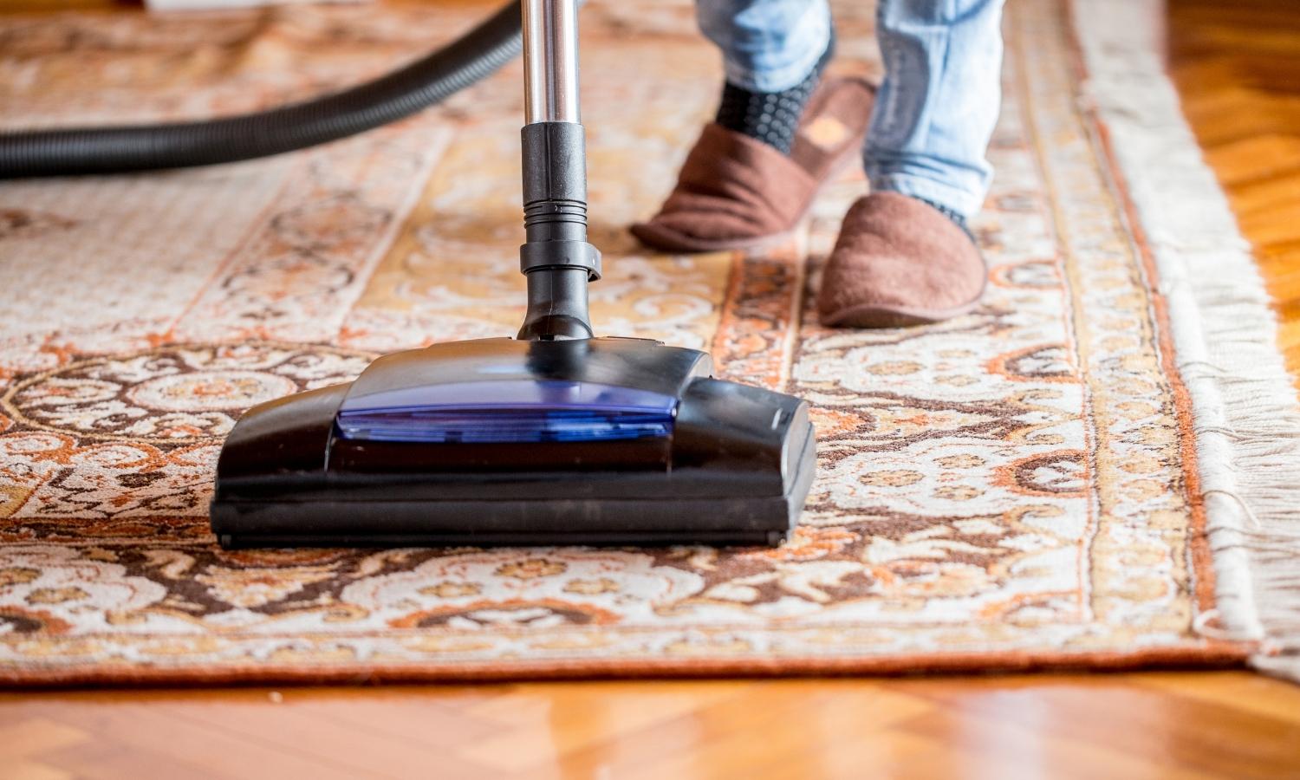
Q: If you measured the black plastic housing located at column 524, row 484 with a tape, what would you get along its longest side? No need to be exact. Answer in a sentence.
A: I make the black plastic housing located at column 524, row 484 about 294 millimeters.
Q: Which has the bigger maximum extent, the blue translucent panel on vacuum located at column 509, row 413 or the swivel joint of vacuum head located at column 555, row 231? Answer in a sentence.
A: It'd be the blue translucent panel on vacuum.
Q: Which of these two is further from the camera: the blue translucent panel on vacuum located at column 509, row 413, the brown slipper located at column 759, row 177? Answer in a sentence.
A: The more distant is the brown slipper.
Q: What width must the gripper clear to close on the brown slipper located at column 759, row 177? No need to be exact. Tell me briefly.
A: Probably around 95 millimeters.
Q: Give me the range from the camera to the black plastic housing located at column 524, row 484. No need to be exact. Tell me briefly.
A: Approximately 1122 millimeters.
